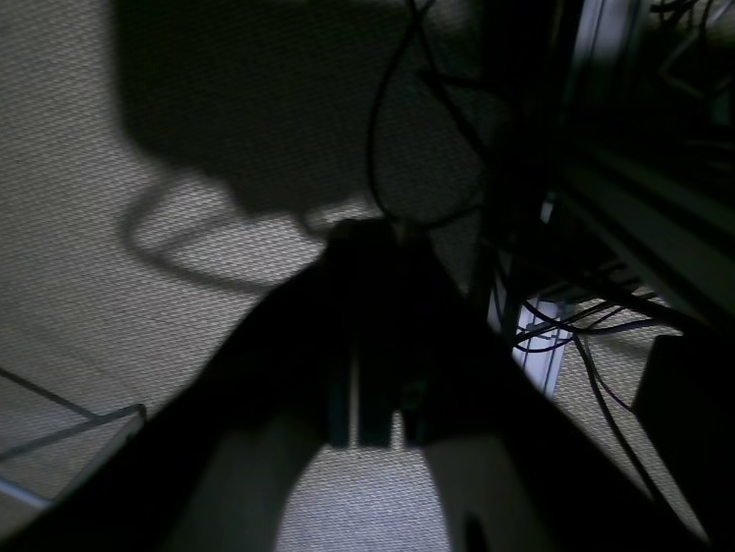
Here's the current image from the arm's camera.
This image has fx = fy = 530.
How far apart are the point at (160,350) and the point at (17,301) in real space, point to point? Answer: 0.202 m
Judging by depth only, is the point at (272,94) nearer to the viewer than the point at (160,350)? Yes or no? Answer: yes
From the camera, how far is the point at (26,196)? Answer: 0.652 m
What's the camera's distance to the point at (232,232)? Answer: 0.626 m
